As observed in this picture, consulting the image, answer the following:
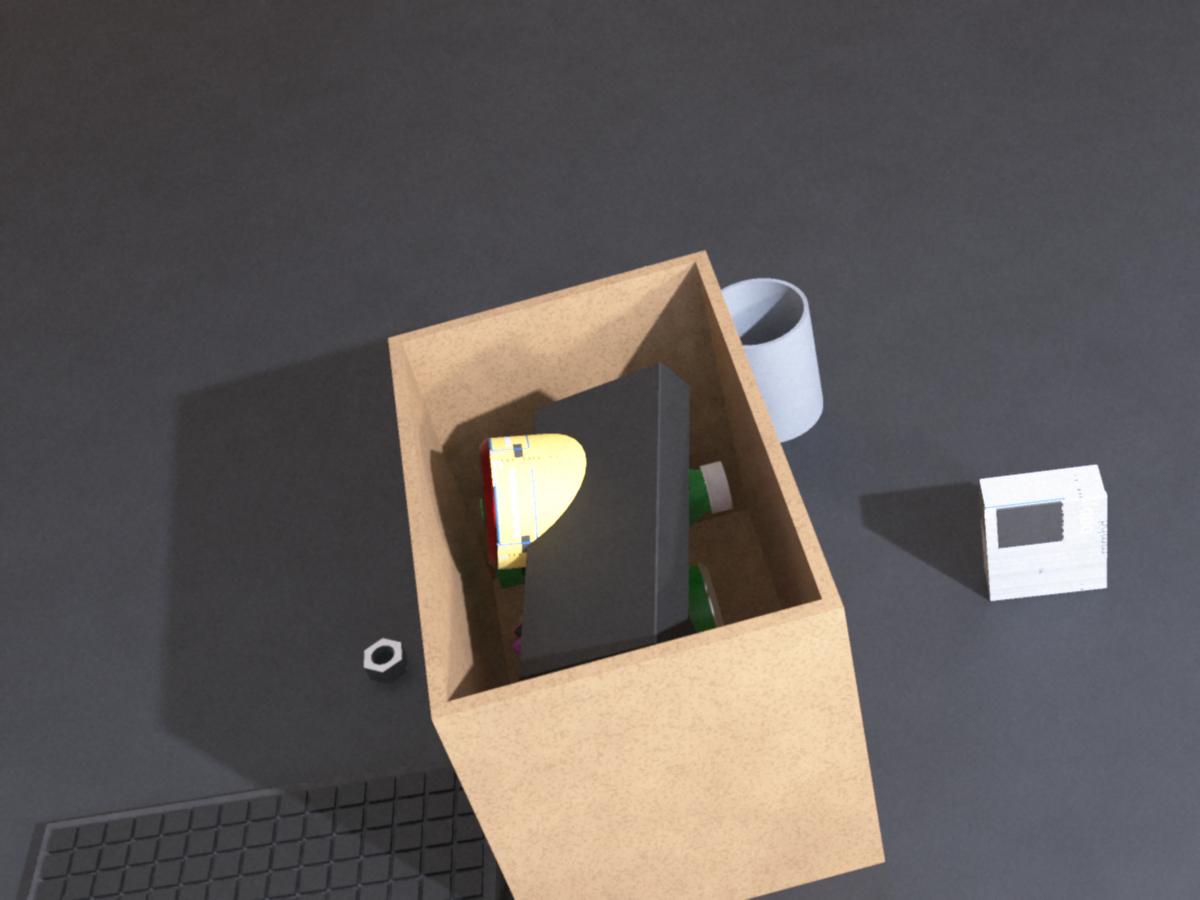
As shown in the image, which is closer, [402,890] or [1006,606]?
[402,890]

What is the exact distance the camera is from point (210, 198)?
157.1 centimetres

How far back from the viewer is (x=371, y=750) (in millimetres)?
1030

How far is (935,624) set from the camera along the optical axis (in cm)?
100.8

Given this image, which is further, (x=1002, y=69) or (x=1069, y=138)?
(x=1002, y=69)

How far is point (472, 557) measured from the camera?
3.373 ft

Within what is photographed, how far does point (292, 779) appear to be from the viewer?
1026 mm

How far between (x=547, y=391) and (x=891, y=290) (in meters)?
0.37

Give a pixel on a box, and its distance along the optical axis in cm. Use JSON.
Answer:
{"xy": [1044, 532], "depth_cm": 96.7}

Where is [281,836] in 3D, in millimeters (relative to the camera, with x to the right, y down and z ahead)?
(-194, 235, 974)

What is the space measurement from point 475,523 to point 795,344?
25.2 centimetres

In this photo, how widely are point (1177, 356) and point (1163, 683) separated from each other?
291 millimetres

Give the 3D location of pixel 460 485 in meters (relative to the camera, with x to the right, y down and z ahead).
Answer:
(-0.092, 0.023, 1.051)

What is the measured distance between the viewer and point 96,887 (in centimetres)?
97.6

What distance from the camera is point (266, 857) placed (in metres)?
0.96

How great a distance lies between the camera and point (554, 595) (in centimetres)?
84.9

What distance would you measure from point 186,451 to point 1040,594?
2.232 feet

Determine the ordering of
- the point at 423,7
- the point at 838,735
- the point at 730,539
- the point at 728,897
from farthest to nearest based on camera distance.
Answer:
the point at 423,7 > the point at 730,539 > the point at 728,897 > the point at 838,735
